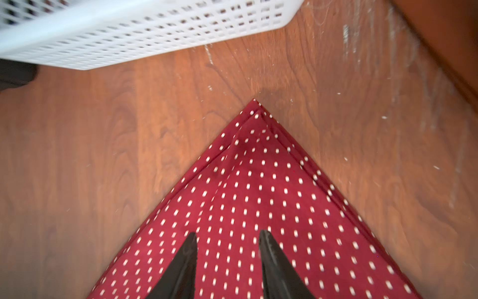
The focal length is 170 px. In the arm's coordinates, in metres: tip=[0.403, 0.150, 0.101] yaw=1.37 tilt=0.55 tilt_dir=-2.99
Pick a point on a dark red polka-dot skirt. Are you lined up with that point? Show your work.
Dark red polka-dot skirt: at (254, 185)
Spot straight below the gripper: (251, 204)
Gap right in the image ~ 0.003 m
Gap up in the image ~ 0.018 m
Image right, in the arm's axes = (cos(yaw), sin(yaw)) = (cos(1.37), sin(1.37)) = (0.199, 0.980)
Image up, in the arm's axes = (-sin(yaw), cos(yaw)) = (-0.980, 0.199)
Move = gap right * image right + gap up * image up = 0.003 * (0.199, 0.980) + 0.018 * (-0.980, 0.199) = (-0.017, 0.007) m
New position = tip + move = (0.403, 0.150) + (-0.017, 0.007) = (0.386, 0.157) m
Distance to move = sqrt((-0.017)**2 + 0.007**2) = 0.018 m
Lined up (within 0.02 m)? 0.018 < 0.02, so yes
